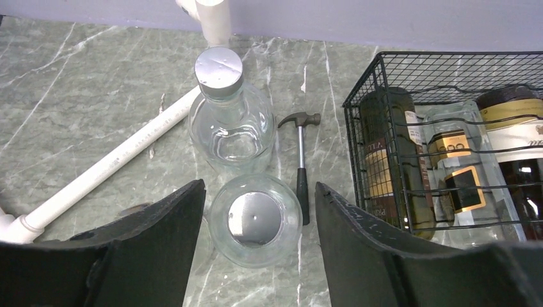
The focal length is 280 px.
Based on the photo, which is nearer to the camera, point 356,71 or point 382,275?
point 382,275

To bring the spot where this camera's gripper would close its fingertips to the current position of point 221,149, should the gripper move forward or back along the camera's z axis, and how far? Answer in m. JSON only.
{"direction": "forward", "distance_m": 0.129}

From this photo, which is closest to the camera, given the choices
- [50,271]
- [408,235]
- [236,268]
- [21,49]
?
[50,271]

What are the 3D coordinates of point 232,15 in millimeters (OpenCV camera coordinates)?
(-60, -217, 427)

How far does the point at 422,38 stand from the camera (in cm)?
44.5

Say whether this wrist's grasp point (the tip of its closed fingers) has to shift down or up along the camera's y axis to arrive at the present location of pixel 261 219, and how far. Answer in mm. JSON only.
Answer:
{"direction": "down", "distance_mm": 21}

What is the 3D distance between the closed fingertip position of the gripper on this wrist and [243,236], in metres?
0.034

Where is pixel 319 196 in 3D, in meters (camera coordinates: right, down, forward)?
(0.025, 0.021, 0.141)

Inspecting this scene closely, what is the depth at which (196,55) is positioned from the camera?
17.79 inches

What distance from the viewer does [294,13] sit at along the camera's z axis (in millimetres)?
415

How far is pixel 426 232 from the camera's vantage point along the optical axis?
337 millimetres

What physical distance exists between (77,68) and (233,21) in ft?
0.854

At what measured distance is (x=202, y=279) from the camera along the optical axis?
37.4cm

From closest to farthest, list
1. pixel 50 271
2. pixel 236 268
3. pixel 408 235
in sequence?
pixel 50 271, pixel 408 235, pixel 236 268

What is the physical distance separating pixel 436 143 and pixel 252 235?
13.02 inches

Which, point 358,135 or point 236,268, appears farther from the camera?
point 358,135

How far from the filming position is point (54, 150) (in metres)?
0.405

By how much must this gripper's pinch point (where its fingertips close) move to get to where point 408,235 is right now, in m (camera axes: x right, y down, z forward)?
(0.046, 0.006, -0.070)

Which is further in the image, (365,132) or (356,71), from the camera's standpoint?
(356,71)

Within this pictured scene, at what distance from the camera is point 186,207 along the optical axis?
11.9cm

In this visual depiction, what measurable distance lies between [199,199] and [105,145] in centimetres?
34.4

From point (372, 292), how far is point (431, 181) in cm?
40.7

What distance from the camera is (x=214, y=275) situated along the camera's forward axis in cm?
37.6

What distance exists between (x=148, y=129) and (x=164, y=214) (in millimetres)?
328

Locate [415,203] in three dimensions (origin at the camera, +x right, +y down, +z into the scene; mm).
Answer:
(177, 58, 336)

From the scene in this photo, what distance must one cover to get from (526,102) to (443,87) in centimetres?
10.0

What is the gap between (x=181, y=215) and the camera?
4.37 inches
